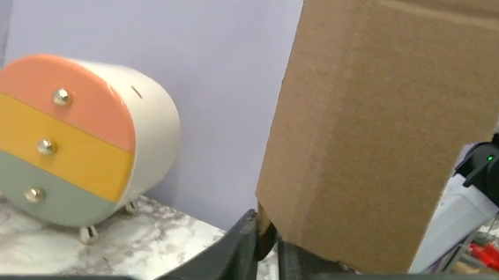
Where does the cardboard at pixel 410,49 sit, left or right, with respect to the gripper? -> right
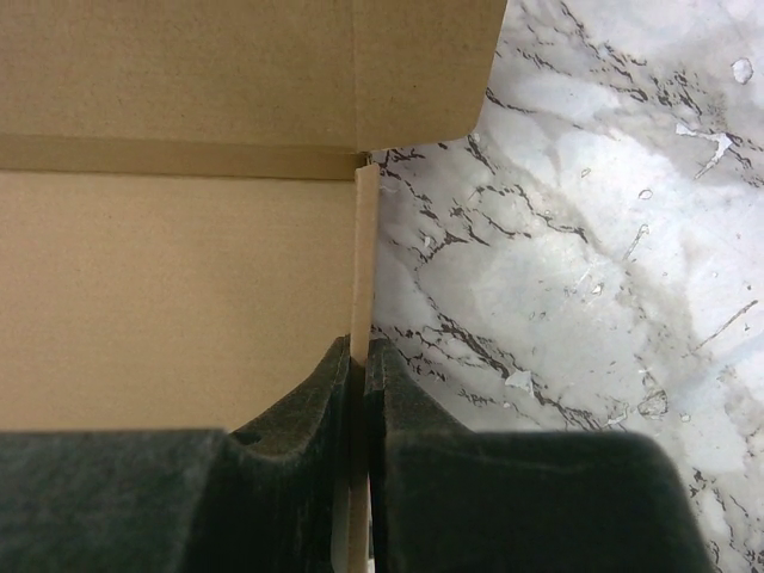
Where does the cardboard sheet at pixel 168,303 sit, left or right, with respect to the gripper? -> left
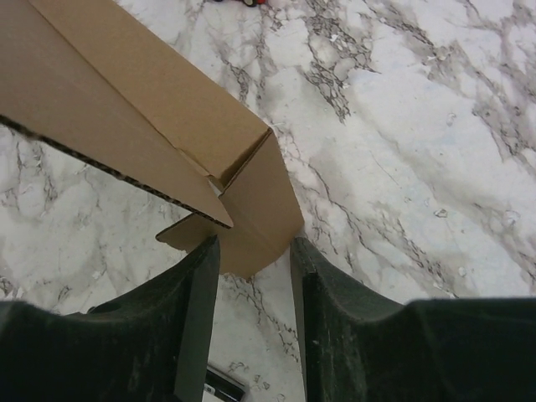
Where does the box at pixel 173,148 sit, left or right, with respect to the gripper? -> left
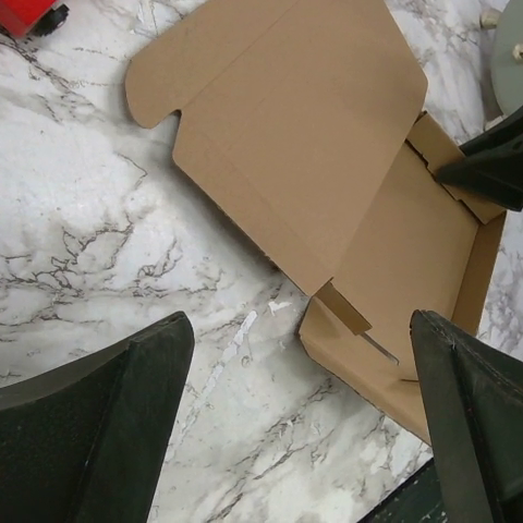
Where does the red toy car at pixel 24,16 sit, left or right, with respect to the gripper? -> left
